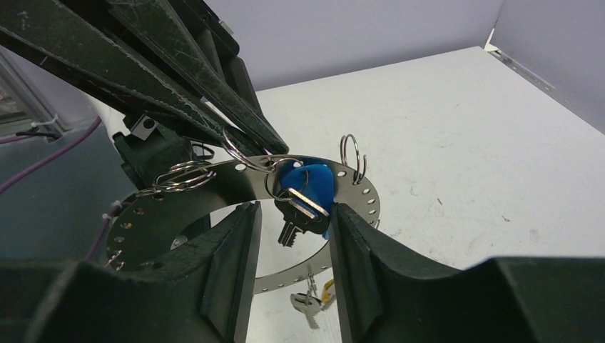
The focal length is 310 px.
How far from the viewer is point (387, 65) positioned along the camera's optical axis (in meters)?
0.742

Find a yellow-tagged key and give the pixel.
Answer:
[314, 296]

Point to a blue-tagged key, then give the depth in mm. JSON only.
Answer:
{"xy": [305, 187], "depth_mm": 128}

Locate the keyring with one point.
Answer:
[360, 195]

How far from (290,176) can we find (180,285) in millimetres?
72

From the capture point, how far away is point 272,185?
130 millimetres

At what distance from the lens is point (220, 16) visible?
1.909 ft

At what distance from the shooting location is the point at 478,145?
0.550 metres

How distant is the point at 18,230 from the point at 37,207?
0.043m

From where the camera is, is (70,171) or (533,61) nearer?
(70,171)

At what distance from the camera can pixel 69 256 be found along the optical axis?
0.443m

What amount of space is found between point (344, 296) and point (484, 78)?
2.429 ft

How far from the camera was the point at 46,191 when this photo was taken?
52.8 centimetres

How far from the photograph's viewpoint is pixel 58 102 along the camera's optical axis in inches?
23.91

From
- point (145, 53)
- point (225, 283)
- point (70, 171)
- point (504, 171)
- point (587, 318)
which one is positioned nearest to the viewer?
point (587, 318)

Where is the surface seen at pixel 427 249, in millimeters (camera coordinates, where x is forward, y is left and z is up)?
(422, -174, -107)

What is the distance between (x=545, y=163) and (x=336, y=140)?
0.352 m

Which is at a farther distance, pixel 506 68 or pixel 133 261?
pixel 506 68

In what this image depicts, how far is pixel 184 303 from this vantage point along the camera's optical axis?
0.062 metres

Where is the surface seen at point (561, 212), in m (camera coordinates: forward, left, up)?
(0.448, -0.384, -0.061)
